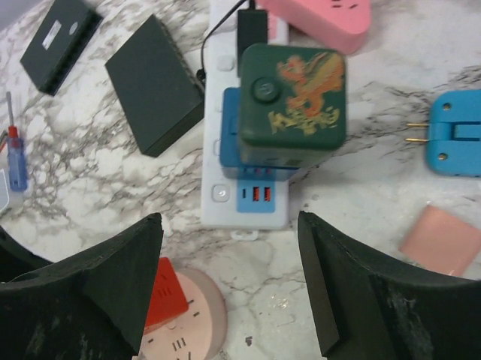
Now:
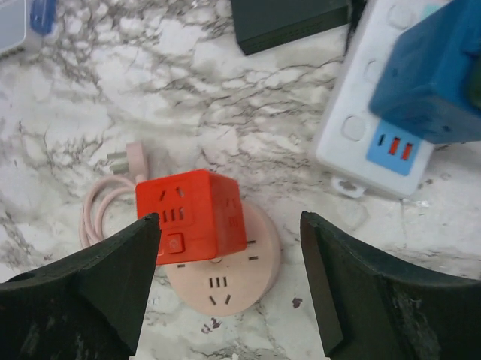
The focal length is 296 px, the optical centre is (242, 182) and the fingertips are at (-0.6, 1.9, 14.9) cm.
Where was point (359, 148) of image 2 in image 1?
[229, 205]
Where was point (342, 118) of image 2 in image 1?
[209, 189]
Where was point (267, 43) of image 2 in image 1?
[166, 143]
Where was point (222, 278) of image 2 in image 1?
[181, 339]
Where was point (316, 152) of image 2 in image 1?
[200, 220]
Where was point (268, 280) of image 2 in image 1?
[212, 329]
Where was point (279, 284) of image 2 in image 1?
[230, 329]
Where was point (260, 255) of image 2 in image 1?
[200, 310]
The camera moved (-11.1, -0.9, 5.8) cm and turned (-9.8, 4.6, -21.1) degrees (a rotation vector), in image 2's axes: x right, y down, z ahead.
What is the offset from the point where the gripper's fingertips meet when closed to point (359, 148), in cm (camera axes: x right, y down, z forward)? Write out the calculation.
Match in image 1: (229, 205)
Lens distortion: small
Without the rotation = (229, 205) rotated by (9.8, -4.6, 21.1) degrees = (207, 145)
Shift in x = 207 - 359 = -152 px
Pixels from centre = 207 - 242 = -35 px
Depth = (focal length × move right - pixels from centre × move ahead) / shift = (296 × (-11.1) - (-35) × 5.8) / (-152) = (-3285.6 - (-203)) / (-152) = -3082.6 / (-152) = 20.3 cm
Right of the camera = (x - centre x) × depth / focal length = (359 - 242) × 20.3 / 296 = 8.0 cm
Down from the camera = (y - centre y) × depth / focal length = (148 - 182) × 20.3 / 296 = -2.3 cm
Offset = (right, down, depth) - fingertips = (8.0, -2.3, 20.3) - (-0.6, 1.9, 14.9) = (8.6, -4.2, 5.4) cm
If I closed now, would that point be between the fingertips? no
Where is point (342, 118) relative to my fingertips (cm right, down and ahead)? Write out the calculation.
Match in image 1: (209, 189)
Lens distortion: small
Without the rotation = (209, 189) rotated by (9.8, -4.6, 21.1) degrees = (194, 122)
Shift in x = 194 - 342 = -148 px
Pixels from centre = 194 - 242 = -48 px
Depth = (focal length × move right - pixels from centre × move ahead) / shift = (296 × (-11.1) - (-48) × 5.8) / (-148) = (-3285.6 - (-278.4)) / (-148) = -3007.2 / (-148) = 20.3 cm
Right of the camera = (x - centre x) × depth / focal length = (342 - 242) × 20.3 / 296 = 6.9 cm
Down from the camera = (y - centre y) × depth / focal length = (118 - 182) × 20.3 / 296 = -4.4 cm
Offset = (right, down, depth) - fingertips = (6.9, -4.4, 20.3) - (-0.6, 1.9, 14.9) = (7.5, -6.3, 5.4) cm
If I closed now, would that point be between the fingertips? no
